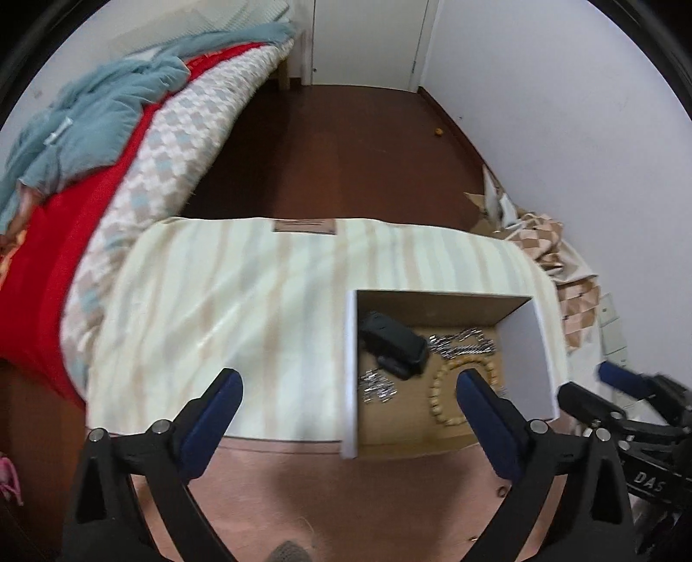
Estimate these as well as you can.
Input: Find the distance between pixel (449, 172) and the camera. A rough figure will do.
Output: approximately 113 cm
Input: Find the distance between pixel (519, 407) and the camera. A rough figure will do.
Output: approximately 21 cm
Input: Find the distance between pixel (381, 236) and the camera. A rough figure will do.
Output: approximately 30 cm
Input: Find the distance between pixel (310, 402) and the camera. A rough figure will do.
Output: approximately 22 cm
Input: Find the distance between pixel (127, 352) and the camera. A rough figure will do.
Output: approximately 21 cm
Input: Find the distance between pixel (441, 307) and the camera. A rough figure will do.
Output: approximately 22 cm
